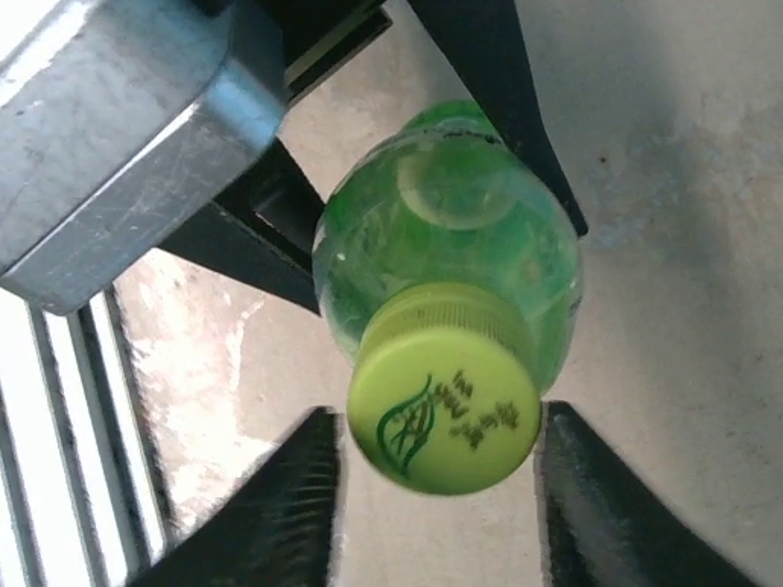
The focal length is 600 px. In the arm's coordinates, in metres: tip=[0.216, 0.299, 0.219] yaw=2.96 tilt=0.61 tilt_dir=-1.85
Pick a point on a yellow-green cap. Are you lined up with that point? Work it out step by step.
Yellow-green cap: pixel (443, 414)
Where the gripper would land if lowered straight down: (439, 435)
Offset right in the picture ≈ 0.000 m
Offset up in the picture ≈ 0.006 m
Picture right, in the arm's axes = (cos(yaw), sin(yaw)) = (cos(2.96), sin(2.96)) = (-0.984, 0.181)
Picture up, in the arm's axes = (-sin(yaw), cos(yaw)) = (-0.181, -0.984)
Move = offset right × picture right + offset up × picture up = 0.000 × (-0.984, 0.181) + 0.006 × (-0.181, -0.984) = (-0.001, -0.006) m
Target = tip + move = (0.216, 0.299) + (-0.001, -0.006) = (0.215, 0.293) m
Distance to move = √((-0.001)² + (-0.006)²) = 0.006 m
Lined up (within 0.02 m)? 0.006 < 0.02, so yes
